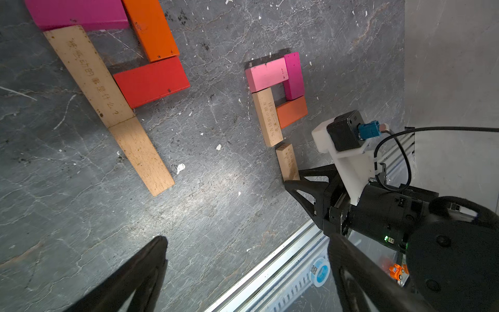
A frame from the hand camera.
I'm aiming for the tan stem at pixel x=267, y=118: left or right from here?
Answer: right
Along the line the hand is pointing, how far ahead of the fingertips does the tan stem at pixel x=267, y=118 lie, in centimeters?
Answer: about 17.3 cm
